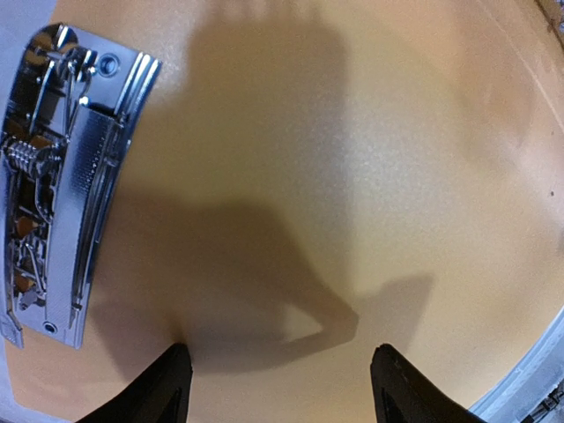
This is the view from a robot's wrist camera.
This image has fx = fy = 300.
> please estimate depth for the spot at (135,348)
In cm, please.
around 8.7 cm
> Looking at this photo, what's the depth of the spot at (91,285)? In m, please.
around 0.075 m
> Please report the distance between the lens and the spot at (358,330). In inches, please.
around 4.0 in
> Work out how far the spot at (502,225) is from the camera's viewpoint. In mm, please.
around 100 mm
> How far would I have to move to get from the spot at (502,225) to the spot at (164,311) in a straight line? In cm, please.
around 13.0 cm
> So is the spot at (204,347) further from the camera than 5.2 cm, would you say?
yes
